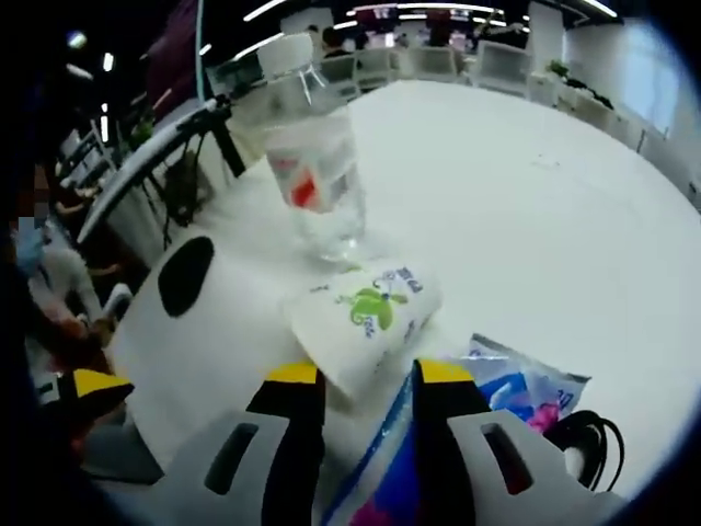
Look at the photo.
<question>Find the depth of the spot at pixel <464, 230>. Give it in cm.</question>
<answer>Roughly 20.7 cm</answer>
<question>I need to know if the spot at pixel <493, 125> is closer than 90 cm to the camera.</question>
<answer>Yes</answer>
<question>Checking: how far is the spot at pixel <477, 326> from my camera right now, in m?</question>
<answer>Roughly 0.150 m</answer>
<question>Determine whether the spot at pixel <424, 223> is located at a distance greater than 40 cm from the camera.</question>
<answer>No</answer>
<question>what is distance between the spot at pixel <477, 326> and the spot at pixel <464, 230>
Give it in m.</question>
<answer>Roughly 0.096 m</answer>
